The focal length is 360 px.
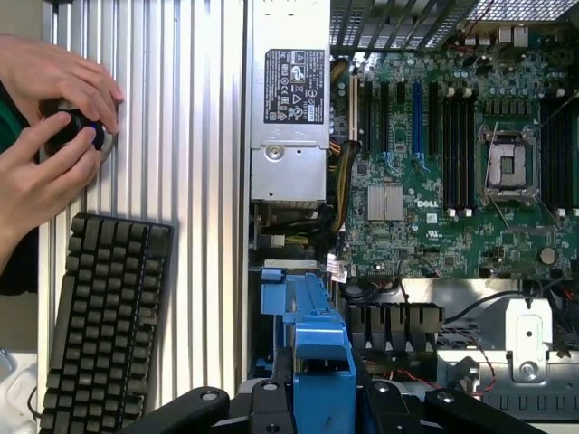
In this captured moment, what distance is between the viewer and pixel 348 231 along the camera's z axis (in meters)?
0.44

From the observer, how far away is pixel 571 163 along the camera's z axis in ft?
1.43

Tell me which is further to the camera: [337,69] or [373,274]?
[373,274]

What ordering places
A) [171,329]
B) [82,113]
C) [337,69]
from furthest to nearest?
[171,329] > [82,113] > [337,69]

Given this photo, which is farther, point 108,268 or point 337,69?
point 108,268

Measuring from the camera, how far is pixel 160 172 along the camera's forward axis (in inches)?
18.08

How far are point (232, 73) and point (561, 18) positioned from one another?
1.309 ft

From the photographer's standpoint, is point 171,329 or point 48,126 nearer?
point 48,126

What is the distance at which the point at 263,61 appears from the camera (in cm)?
29.6

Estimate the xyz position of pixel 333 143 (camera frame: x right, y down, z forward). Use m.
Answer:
(0.051, -0.090, 0.412)

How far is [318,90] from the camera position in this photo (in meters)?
0.30

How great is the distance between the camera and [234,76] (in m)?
0.46

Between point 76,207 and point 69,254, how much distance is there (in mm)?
66

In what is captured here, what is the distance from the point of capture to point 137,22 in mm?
458

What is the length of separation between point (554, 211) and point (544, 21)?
227 mm

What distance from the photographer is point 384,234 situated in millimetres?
437

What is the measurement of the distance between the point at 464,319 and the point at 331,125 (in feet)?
0.93

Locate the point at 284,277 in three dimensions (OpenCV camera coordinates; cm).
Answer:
(-0.4, 4.8, 30.5)

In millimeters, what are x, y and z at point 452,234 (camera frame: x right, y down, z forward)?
(202, 17, 438)

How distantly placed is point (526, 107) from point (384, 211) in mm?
221

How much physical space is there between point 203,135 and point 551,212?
44.6cm

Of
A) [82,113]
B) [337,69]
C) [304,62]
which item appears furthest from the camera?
[82,113]

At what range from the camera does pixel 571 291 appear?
0.43m
